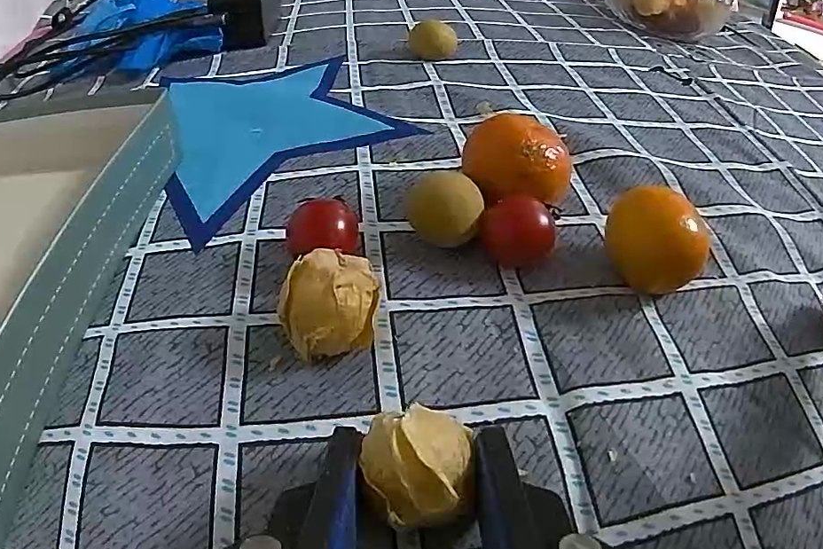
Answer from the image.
Someone behind the camera has a finger on the small yellow-green fruit at (446,201). Should I tell them to slide it right or left to reach the red tomato at (318,222)?
Answer: Left.
Suppose the red tomato at (318,222) is dragged straight away from the tangerine at (515,153). Which way does it move in the camera's view, left or right?
Answer: Left.
